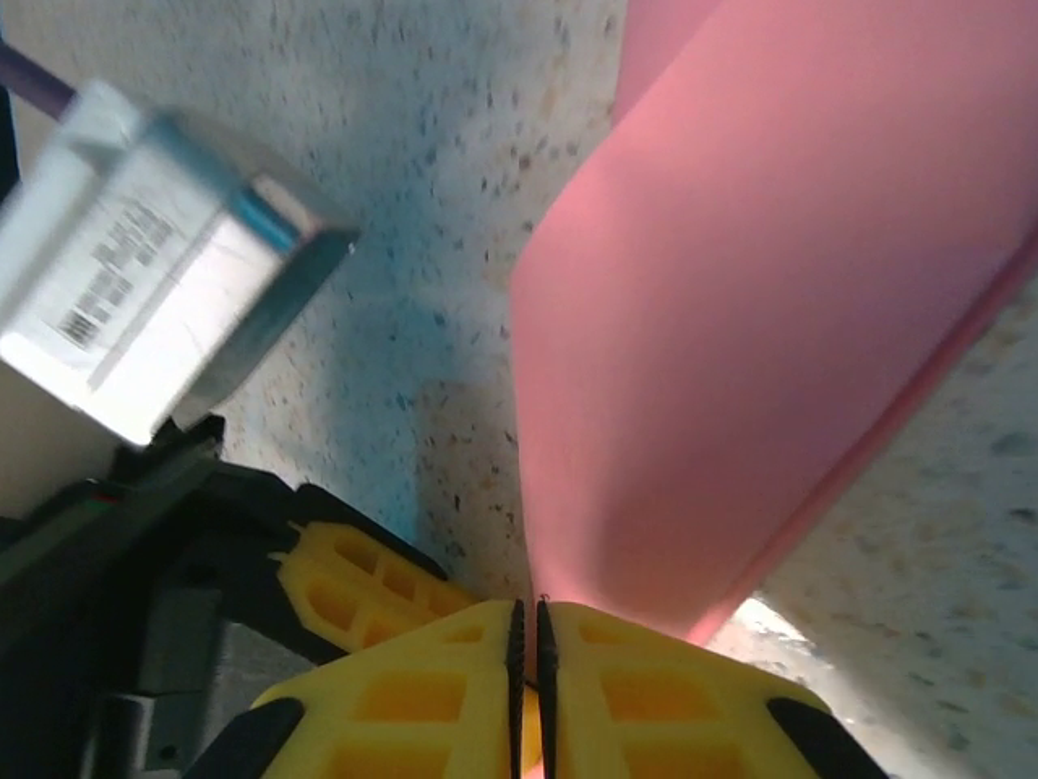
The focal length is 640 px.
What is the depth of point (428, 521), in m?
0.157
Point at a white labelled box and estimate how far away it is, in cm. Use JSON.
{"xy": [148, 292], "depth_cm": 8.0}
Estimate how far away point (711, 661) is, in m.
0.070
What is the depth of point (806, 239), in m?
0.084
